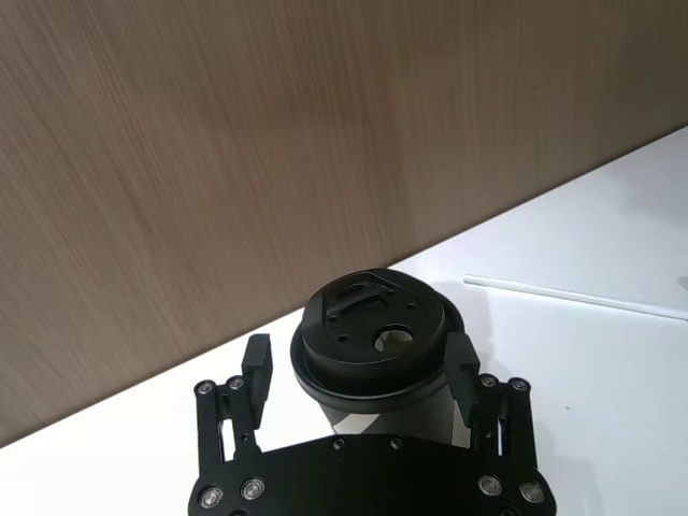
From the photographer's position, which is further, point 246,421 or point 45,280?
point 45,280

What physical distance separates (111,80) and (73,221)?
0.104m

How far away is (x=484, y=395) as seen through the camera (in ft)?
0.498

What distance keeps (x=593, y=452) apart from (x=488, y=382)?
13.4 centimetres

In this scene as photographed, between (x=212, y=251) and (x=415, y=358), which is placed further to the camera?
(x=212, y=251)

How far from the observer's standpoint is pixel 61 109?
0.911ft

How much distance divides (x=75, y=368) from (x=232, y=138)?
0.228 meters

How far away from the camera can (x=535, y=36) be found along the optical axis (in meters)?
0.426

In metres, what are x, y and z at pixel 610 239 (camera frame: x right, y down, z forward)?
(0.260, -0.021, 0.409)

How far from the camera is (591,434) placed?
0.244 metres

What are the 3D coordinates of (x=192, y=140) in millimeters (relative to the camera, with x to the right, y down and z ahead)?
(-114, -91, 321)

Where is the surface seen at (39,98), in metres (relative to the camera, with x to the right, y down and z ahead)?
(-0.196, -0.105, 0.270)

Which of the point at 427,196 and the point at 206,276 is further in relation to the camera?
the point at 427,196

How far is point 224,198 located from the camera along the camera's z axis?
0.348 metres

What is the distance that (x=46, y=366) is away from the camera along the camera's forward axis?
0.333m

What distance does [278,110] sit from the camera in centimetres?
34.1

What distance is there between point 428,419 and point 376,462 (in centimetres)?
9.3

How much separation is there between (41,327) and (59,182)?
0.377ft

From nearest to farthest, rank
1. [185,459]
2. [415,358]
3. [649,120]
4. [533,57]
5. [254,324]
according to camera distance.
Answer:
[415,358] < [185,459] < [254,324] < [533,57] < [649,120]

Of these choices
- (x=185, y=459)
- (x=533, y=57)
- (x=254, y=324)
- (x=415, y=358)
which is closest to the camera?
(x=415, y=358)

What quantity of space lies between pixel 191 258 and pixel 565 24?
443mm

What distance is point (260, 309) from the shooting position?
40.2cm

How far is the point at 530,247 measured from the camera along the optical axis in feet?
1.390
